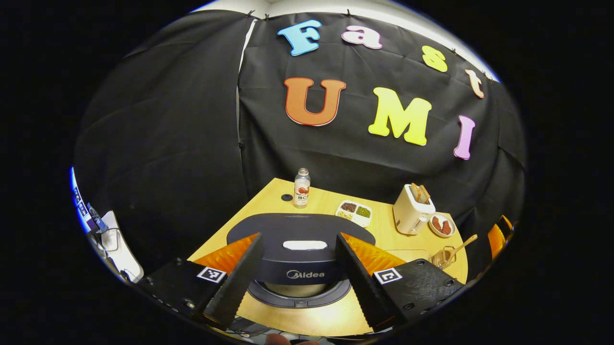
Question: Report the depth value at the white toaster @ [412, 211]. I need it in meters.
Answer: 0.439 m from the camera.

Question: If I'm looking through this camera, how far away is the spot at pixel [289, 111] (meters)?
Answer: I'd say 0.736 m.

Question: What's the camera's distance to the wooden table @ [268, 191] (meters)?
Answer: It's roughly 0.699 m from the lens.

Question: how far away is the spot at pixel [213, 212] from the camera in this shot
I need it in meters.
Answer: I'd say 0.811 m.

Question: Okay, the spot at pixel [207, 102] versus the spot at pixel [218, 217]: which one's closer to the camera?
Answer: The spot at pixel [207, 102] is closer to the camera.

